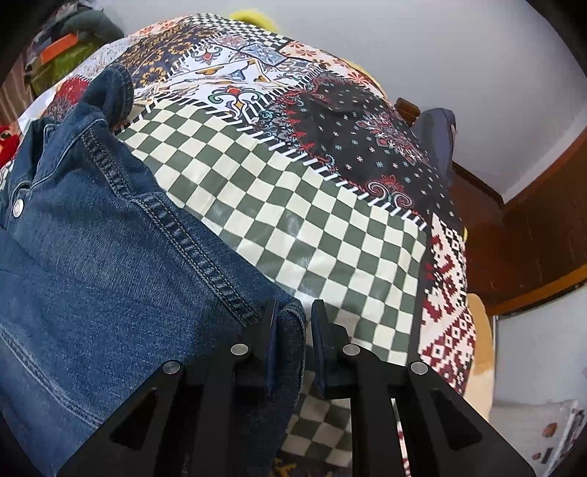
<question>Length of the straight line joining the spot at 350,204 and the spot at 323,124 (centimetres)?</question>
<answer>9.3 centimetres</answer>
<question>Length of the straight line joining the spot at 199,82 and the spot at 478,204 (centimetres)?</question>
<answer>175.5 centimetres</answer>
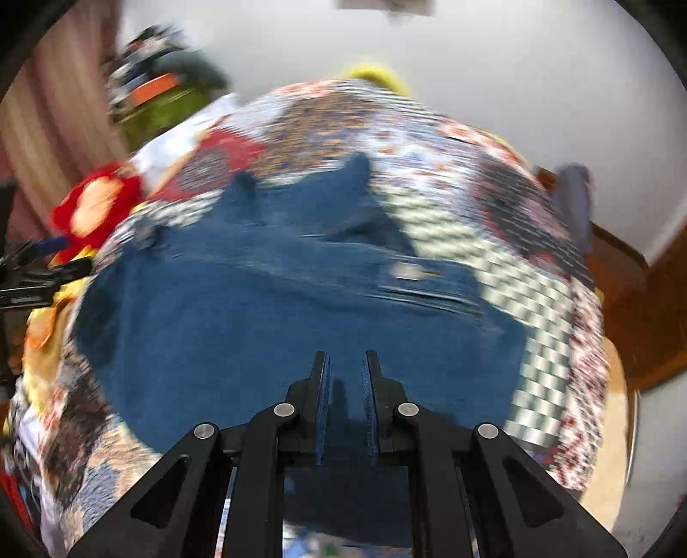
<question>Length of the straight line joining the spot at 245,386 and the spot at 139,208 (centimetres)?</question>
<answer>42.7 centimetres</answer>
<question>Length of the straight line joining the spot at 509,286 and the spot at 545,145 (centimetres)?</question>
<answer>127.1 centimetres</answer>
